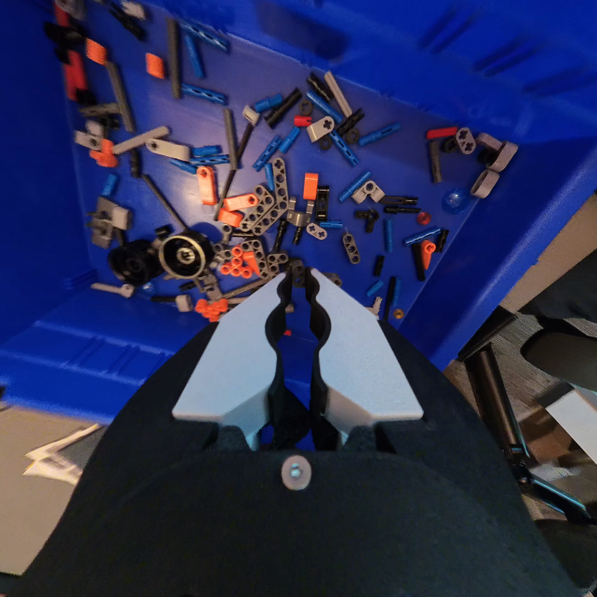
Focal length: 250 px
1. Depth check: is point <239, 585> in front of point <137, 40> from the camera's point of view? Reply YES or NO.
YES
2. Tell me if point <548, 384> is nearer to the camera than 2000 millimetres. Reply YES or NO.
YES
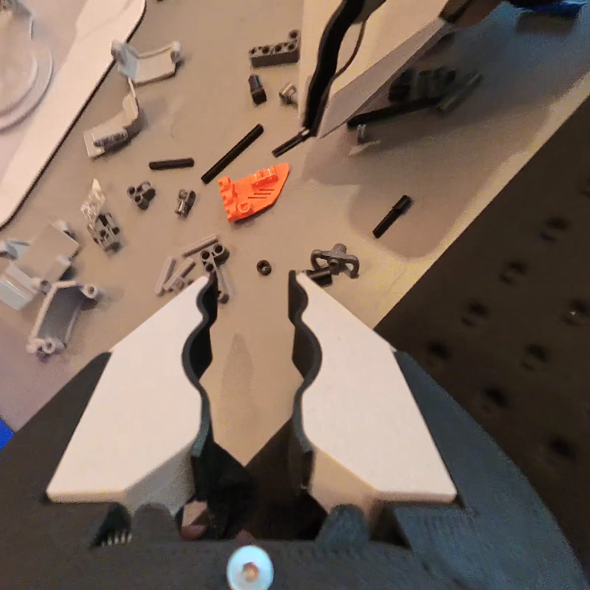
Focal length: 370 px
3. Depth check: is point <357, 338> in front of point <22, 182> from the camera's point of view? Reply YES or NO.
YES
4. Tell me if point <122, 311> is nearer to the camera than 500 millimetres. Reply YES or NO.
YES
